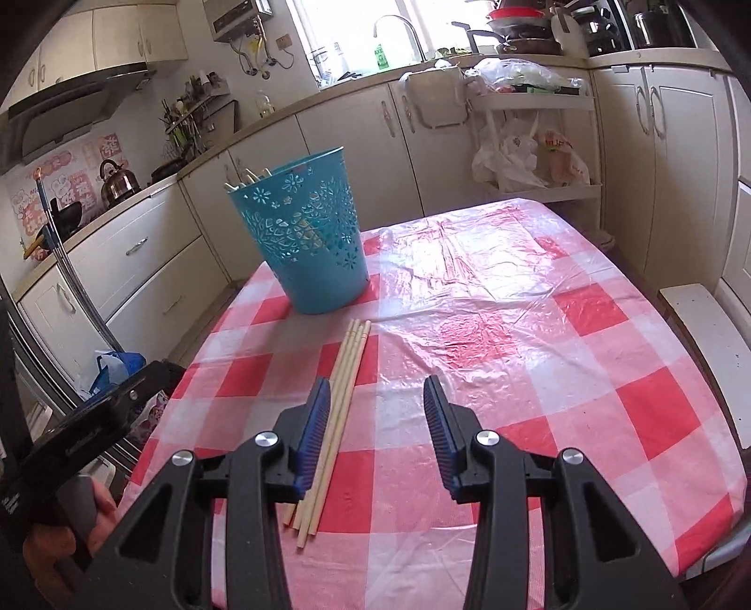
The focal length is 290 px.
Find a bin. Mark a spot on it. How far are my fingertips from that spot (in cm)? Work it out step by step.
Where the fingertips would meet: at (380, 393), depth ≈ 12.9 cm
Bin: at (308, 235), depth ≈ 25.8 cm
Forward = object depth - fingertip depth = 25.8 - 12.9 = 12.9 cm
Right of the fingertips ≈ -6.6 cm
Down from the fingertips ≈ -11.0 cm
Straight-line distance = √(forward² + right² + down²) = √(12.9² + (-6.6)² + (-11.0)²) = 18.2 cm
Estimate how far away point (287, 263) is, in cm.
27.7
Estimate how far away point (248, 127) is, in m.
0.936
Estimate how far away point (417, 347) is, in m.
0.237
